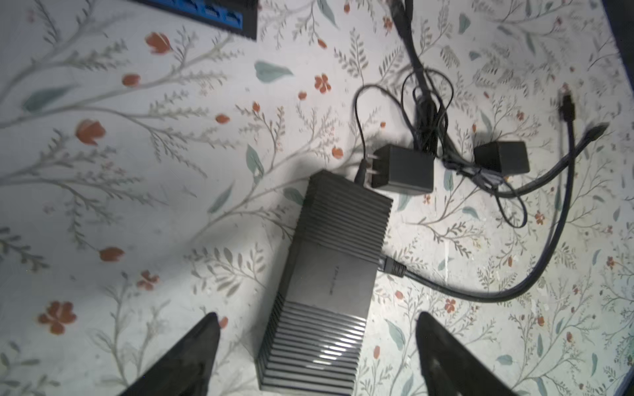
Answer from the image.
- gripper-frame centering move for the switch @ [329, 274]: right by 0.011 m, then down by 0.032 m
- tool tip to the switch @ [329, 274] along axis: 0.061 m
